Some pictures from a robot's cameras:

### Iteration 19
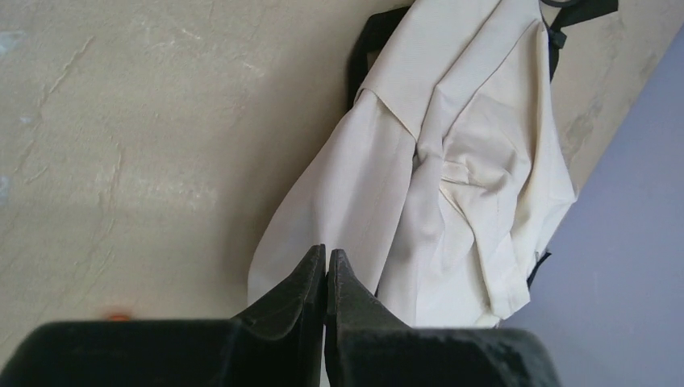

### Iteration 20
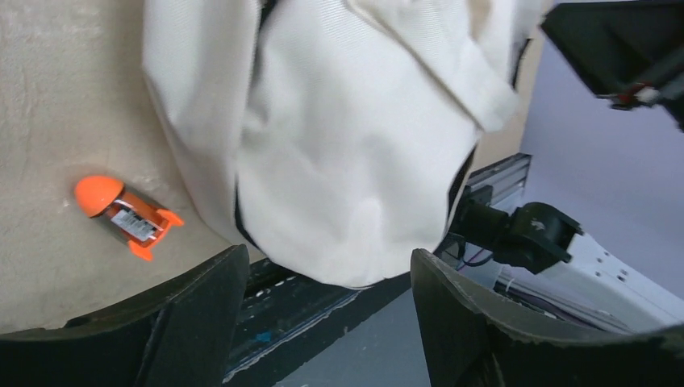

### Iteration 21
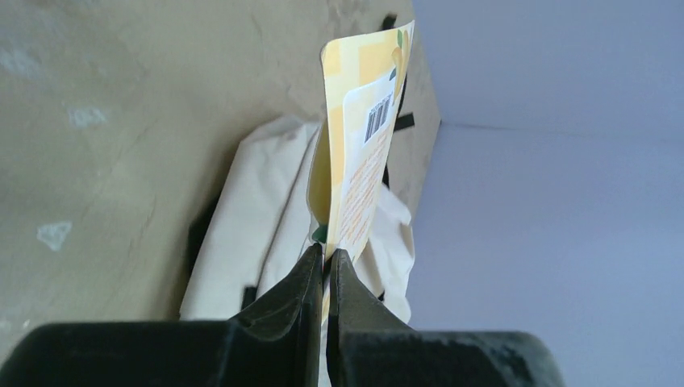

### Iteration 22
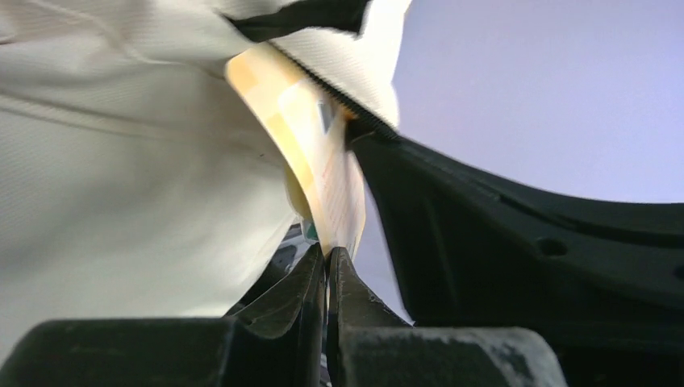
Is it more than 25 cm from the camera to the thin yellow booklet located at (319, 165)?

no

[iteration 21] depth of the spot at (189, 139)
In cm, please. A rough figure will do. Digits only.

27

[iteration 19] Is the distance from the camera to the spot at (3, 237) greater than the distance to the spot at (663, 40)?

no

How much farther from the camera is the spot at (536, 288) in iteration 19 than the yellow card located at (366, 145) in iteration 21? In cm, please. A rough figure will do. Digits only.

59

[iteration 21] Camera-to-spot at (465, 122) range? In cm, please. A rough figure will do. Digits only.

100

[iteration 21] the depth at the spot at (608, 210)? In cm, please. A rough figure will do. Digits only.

81

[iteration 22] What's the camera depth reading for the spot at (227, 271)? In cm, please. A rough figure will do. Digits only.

22

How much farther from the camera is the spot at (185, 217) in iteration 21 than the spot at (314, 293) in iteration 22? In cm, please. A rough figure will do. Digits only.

18

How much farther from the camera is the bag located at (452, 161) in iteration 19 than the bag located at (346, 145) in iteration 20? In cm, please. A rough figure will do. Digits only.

4

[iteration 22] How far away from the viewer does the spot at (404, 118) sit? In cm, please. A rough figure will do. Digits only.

67

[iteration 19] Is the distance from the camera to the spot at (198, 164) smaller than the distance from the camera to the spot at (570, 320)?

yes

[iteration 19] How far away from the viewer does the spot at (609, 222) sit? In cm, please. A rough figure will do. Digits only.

65

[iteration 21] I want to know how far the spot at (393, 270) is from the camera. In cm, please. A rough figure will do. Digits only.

39

